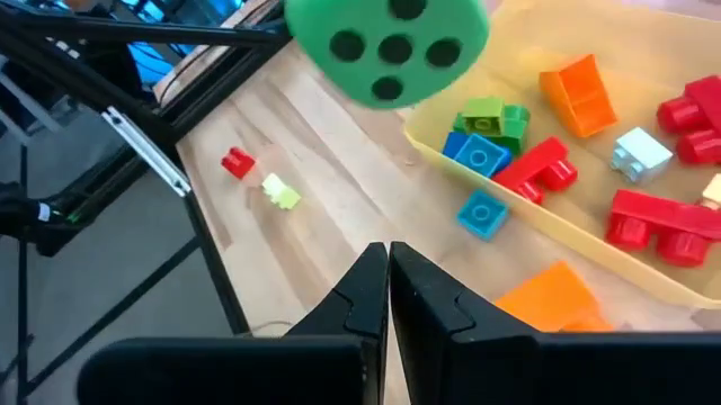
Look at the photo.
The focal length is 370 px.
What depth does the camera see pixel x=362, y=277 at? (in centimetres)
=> 8.1
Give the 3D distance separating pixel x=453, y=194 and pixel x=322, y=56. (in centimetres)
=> 22.0
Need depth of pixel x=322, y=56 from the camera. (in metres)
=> 0.179
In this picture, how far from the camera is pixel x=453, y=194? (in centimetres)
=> 35.9
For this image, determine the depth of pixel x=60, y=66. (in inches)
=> 17.1
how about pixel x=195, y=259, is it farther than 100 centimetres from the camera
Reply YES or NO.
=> YES
